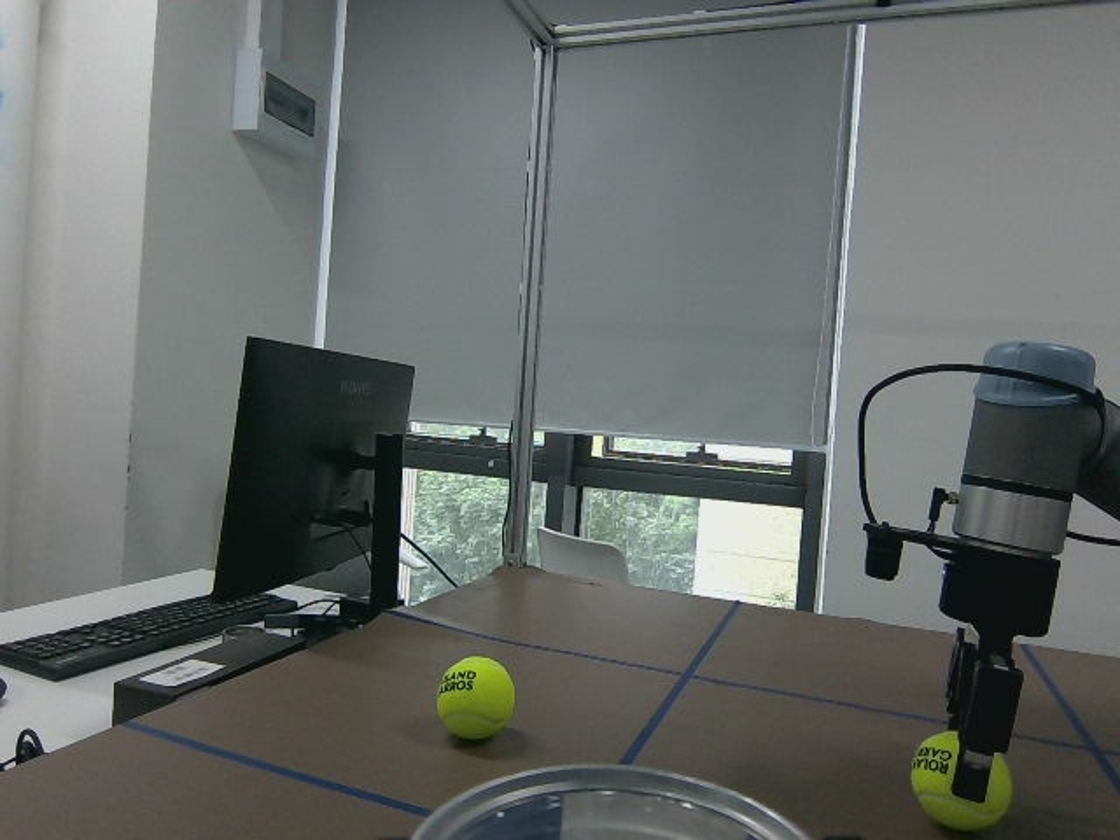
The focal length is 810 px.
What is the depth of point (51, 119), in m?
2.165
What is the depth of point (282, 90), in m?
2.475
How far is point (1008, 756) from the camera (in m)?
0.744
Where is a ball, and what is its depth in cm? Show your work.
Position in the image: (476, 686)
Opposite edges: (476, 657), (476, 739)
Size in the image = 739 − 657 = 82 px
Physical size ≈ 6.7 cm
Depth = focal length × physical size / size in the image = 810 × 6.7 / 82 = 66.2 cm
